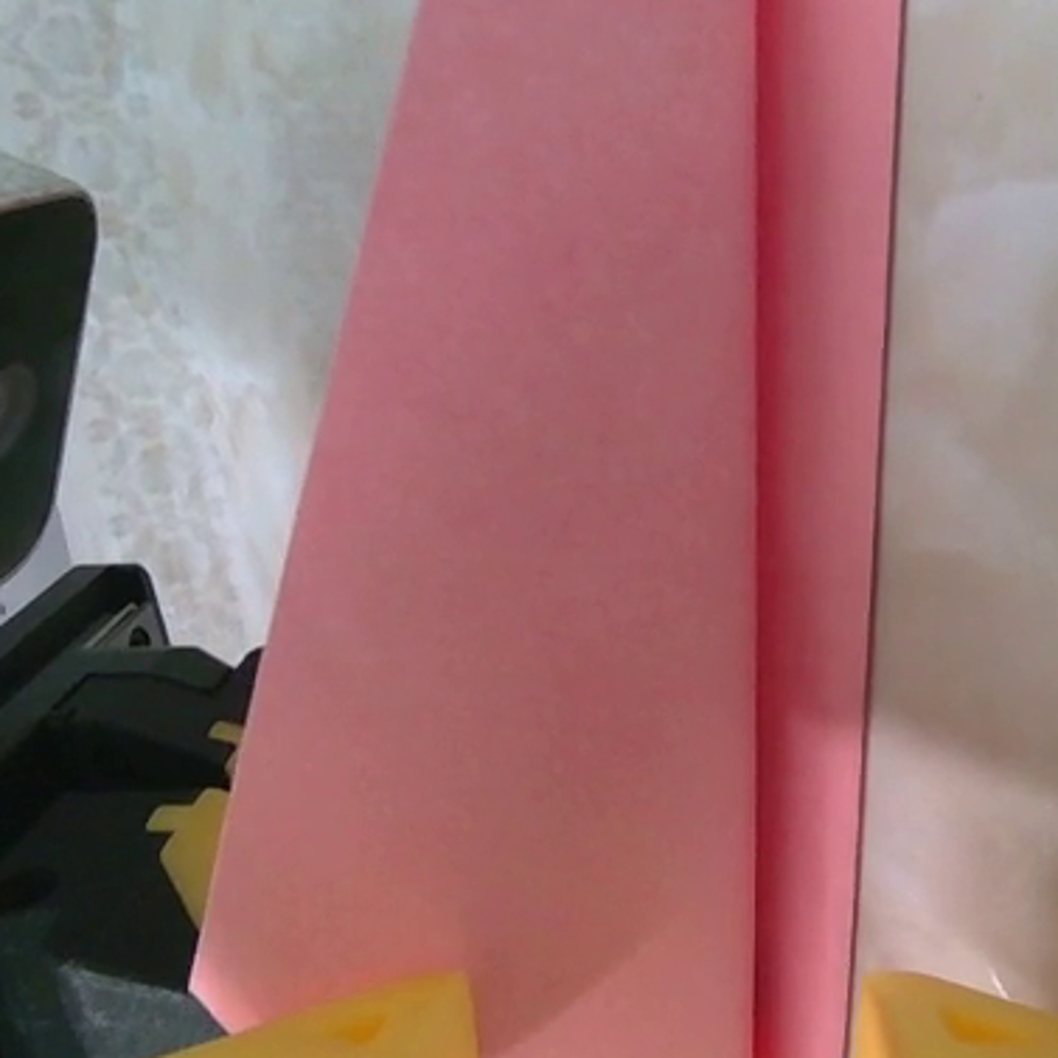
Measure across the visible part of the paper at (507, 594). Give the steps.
Actual size ≈ 4.0 cm
Edge pixels: (282, 594), (753, 594)
Apparent size = 753 − 282 = 471 px
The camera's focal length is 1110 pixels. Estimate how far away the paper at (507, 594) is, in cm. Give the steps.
Distance = focal length × actual size ÷ apparent size = 1110 × 4.0 ÷ 471 = 9.4 cm
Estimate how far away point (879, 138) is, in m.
0.085
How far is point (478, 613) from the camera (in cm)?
9.1
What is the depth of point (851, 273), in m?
0.089
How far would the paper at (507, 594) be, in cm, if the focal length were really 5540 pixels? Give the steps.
Distance = focal length × actual size ÷ apparent size = 5540 × 4.0 ÷ 471 = 47.0 cm
